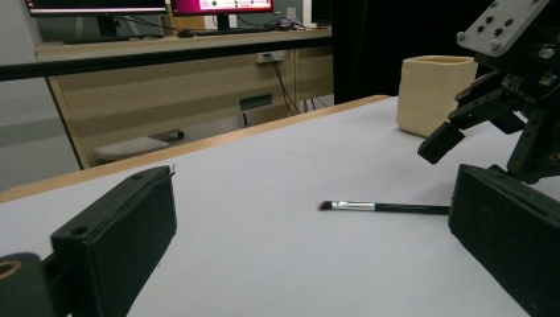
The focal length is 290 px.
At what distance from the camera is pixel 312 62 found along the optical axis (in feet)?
5.684

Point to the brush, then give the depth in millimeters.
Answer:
[383,206], 276 millimeters

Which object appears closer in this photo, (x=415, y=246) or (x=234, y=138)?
(x=415, y=246)

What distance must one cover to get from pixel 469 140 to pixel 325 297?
352mm

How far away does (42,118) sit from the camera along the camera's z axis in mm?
1117

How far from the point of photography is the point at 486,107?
24.6 centimetres

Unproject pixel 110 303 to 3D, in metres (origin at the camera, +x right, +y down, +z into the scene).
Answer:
(-0.037, 0.031, 0.062)

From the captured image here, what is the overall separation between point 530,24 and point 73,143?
1.459 meters

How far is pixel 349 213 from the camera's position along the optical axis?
27.5cm

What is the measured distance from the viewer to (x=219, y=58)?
4.699 ft

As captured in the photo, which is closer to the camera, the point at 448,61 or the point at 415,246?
the point at 415,246

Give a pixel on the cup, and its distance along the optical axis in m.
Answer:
(436, 93), 0.393 m

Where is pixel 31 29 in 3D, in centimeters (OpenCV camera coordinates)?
(-99.3, -51.3, 113.4)

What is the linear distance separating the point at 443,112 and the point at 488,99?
166 millimetres

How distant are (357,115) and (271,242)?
375mm

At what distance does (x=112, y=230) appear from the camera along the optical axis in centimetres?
6.2

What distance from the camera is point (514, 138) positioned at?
1.363 feet

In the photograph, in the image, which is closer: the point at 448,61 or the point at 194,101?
the point at 448,61

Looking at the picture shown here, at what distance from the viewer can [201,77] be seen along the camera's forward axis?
141.7cm
